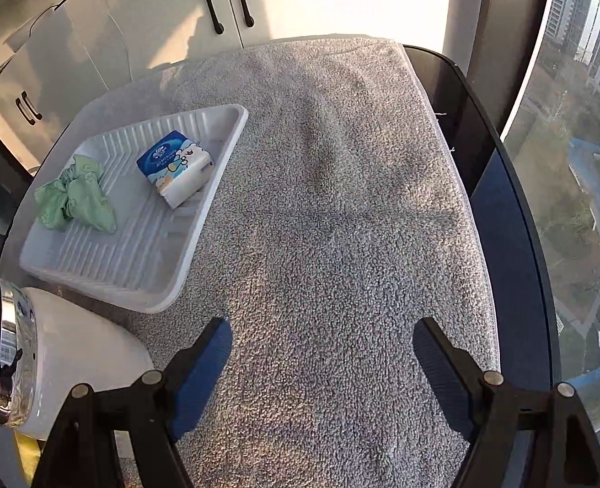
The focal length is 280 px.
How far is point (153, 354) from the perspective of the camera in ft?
0.549

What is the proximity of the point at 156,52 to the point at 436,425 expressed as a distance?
0.717 m

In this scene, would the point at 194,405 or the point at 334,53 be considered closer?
the point at 194,405

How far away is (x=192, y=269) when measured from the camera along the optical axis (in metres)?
0.194

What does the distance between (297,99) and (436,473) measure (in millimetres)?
340

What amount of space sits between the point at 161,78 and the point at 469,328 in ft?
1.814

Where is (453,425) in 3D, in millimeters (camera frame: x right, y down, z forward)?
(45, 54, 61)

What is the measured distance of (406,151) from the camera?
0.704 ft

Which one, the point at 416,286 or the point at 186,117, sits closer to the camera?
the point at 416,286

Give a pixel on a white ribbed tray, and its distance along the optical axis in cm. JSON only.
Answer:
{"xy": [137, 290], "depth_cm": 19.0}

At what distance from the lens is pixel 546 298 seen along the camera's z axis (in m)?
0.141

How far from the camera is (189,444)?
13.4 centimetres

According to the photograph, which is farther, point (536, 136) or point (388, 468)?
point (536, 136)

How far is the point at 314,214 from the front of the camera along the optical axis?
7.85 inches

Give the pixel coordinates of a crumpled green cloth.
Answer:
(74, 197)

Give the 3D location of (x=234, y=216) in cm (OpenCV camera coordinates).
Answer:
(-5.0, -2.1, 20.9)

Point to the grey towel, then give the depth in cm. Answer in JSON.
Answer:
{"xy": [344, 203], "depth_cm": 19.7}

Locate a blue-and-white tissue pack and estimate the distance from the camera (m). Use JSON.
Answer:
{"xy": [176, 167], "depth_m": 0.206}

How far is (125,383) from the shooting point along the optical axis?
0.124m

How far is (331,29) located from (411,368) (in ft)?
1.768

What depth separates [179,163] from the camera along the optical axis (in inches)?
8.19
